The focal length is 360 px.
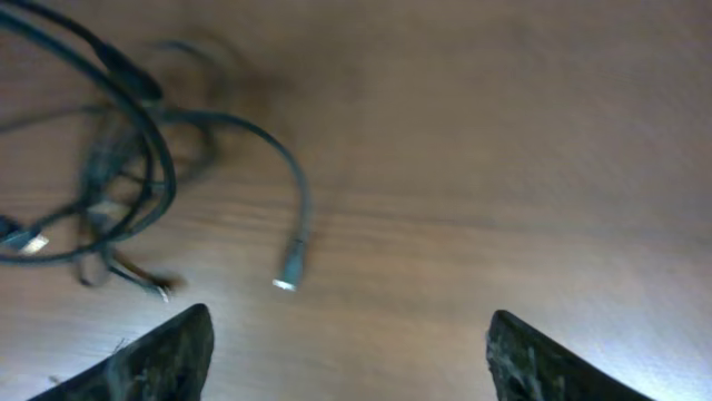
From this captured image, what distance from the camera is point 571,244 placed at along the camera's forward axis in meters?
0.26

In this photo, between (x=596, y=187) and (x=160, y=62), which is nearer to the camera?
(x=596, y=187)

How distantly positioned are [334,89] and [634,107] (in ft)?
0.73

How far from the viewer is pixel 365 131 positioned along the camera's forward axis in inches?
11.73

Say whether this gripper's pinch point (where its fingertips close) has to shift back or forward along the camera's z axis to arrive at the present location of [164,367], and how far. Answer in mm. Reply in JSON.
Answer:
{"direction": "back", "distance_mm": 26}

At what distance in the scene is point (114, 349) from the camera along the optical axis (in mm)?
355

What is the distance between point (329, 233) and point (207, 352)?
0.698ft

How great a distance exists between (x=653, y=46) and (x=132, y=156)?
44.6 centimetres

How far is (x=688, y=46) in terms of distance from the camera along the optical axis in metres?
0.24

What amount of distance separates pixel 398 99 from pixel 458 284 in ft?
0.50

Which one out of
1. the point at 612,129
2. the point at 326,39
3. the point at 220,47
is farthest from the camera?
the point at 220,47

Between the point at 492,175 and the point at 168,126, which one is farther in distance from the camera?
the point at 168,126

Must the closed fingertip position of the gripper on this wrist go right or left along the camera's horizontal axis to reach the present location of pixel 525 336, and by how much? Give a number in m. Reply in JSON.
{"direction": "right", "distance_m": 0.038}

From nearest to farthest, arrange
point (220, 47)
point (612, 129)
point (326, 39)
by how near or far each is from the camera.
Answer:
point (612, 129) < point (326, 39) < point (220, 47)

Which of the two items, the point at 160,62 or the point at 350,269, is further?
the point at 160,62

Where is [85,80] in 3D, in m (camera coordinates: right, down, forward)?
(-0.284, -0.125, 0.379)

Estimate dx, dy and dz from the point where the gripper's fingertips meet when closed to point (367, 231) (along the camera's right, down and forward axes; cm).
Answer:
(1.2, -0.9, 19.9)

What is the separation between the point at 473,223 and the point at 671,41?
18.1cm

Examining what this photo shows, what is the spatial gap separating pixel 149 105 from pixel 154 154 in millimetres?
50

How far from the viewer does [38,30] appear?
1.308 ft

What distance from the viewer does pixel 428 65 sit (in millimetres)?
287

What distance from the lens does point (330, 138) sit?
30.5 centimetres

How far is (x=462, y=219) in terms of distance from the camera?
27.5 centimetres

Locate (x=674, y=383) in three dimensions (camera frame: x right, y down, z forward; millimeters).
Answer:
(212, 122, 236)

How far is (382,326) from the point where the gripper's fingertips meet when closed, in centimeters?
20.6

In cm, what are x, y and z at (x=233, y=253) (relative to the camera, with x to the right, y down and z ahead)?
(-10.8, 4.9, 32.4)

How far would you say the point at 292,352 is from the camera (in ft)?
1.00
